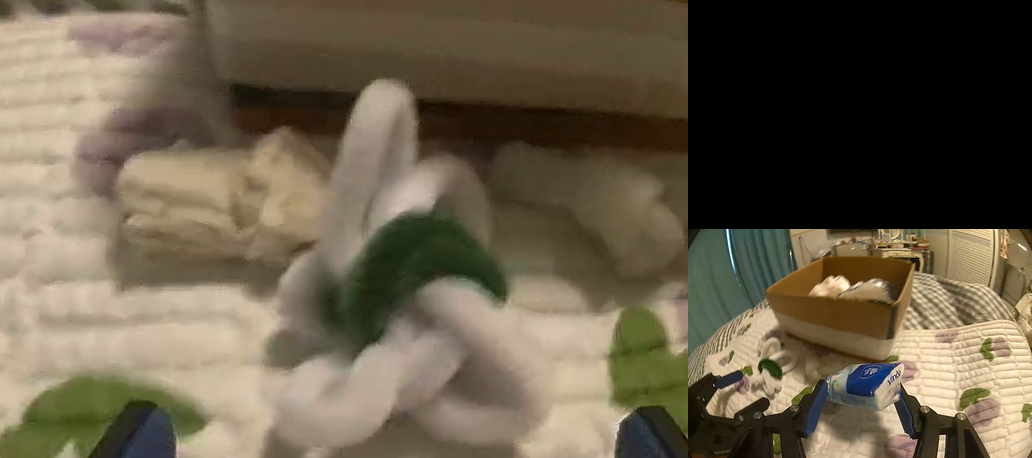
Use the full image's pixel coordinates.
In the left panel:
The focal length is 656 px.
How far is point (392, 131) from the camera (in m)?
0.141
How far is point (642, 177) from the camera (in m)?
0.186
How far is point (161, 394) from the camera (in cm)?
14.2
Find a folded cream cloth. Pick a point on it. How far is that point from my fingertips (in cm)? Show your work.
Where the fingertips would meet: pixel (386, 410), depth ~ 13.1 cm
Folded cream cloth: pixel (214, 199), depth ~ 15.9 cm
Ahead = object depth - fingertip depth = 15.9 - 13.1 = 2.8 cm
Right of the fingertips ~ -4.3 cm
Down from the fingertips ~ -4.5 cm
Distance = sqrt(ahead**2 + right**2 + down**2) = sqrt(2.8**2 + (-4.3)**2 + (-4.5)**2) = 6.8 cm
